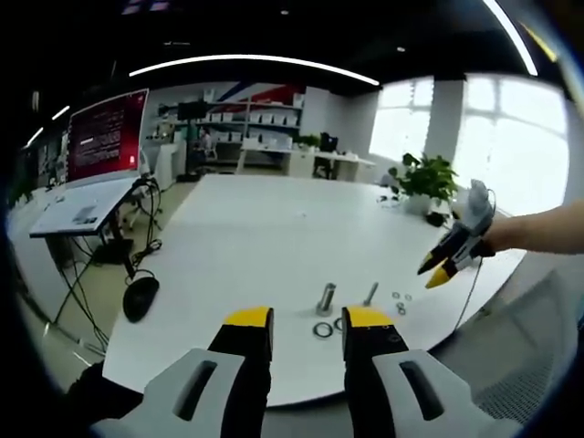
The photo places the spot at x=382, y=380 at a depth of five centimetres.
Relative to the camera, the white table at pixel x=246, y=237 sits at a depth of fifty-four centimetres.
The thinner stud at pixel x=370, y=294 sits thirty-six centimetres from the camera.
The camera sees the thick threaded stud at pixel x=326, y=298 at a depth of thirty-two centimetres.
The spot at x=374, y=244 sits sixty-one centimetres from the camera.
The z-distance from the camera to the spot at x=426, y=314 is thirty-four centimetres.
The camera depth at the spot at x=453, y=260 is twenty-six centimetres.
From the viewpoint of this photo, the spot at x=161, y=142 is three hundred fifty-five centimetres away.
